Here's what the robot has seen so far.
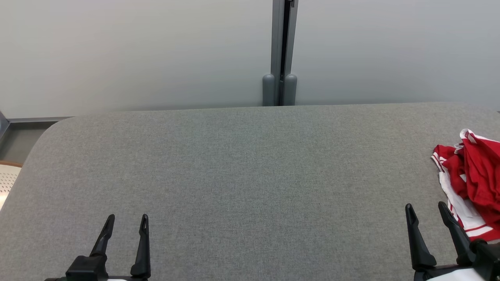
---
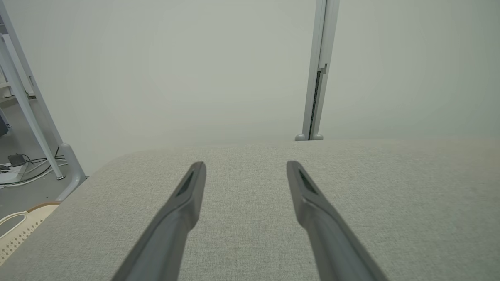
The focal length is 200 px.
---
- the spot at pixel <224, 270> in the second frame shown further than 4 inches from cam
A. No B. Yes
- B. Yes
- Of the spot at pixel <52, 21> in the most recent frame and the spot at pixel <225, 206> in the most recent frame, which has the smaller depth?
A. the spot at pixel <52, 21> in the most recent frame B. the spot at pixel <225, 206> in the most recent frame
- B. the spot at pixel <225, 206> in the most recent frame
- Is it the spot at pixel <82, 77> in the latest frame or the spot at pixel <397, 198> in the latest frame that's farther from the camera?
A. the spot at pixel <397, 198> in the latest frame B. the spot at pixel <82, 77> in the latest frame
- B. the spot at pixel <82, 77> in the latest frame
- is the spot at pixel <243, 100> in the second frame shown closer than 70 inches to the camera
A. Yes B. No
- A. Yes
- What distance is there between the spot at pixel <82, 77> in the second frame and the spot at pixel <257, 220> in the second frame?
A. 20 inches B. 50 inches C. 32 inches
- C. 32 inches
